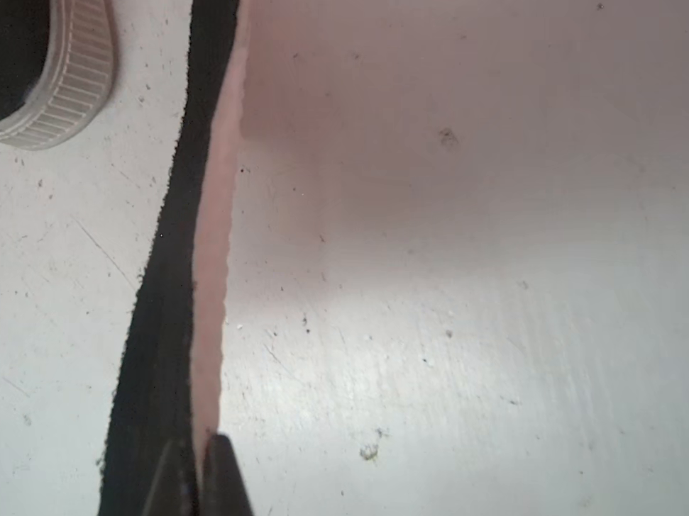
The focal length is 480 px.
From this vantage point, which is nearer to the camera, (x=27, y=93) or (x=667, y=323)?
(x=27, y=93)

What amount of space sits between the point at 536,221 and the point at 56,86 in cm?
19.2

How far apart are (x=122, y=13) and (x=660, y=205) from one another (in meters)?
0.22

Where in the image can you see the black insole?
[195, 180]

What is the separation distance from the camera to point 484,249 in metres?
0.20

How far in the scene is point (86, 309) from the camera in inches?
9.13

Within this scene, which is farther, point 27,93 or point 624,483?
point 624,483

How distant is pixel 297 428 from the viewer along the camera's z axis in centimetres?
22.6

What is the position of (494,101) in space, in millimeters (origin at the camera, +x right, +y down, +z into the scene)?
(51, -54, 191)

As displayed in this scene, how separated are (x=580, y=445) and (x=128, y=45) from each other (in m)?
0.24

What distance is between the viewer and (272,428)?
0.748 ft

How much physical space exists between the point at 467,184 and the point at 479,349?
0.06 metres

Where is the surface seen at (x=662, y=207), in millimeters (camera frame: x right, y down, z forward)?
(99, -18, 192)

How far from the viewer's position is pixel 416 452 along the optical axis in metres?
0.22

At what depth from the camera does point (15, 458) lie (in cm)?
25.7

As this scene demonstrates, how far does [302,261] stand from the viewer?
21.0 centimetres

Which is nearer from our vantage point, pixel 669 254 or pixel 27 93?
pixel 27 93

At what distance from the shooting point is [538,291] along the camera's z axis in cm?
20.2
